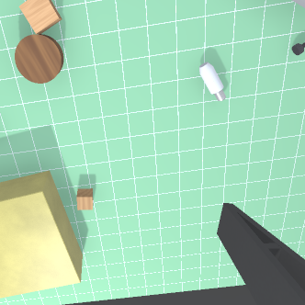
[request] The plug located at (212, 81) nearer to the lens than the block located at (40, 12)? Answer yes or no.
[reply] no
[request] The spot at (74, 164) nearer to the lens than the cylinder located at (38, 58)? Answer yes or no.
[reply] no
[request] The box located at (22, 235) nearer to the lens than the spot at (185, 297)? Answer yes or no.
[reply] yes
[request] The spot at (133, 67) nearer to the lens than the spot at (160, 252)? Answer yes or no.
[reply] yes
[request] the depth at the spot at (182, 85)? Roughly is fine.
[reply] The camera is 33 cm from the spot at (182, 85).
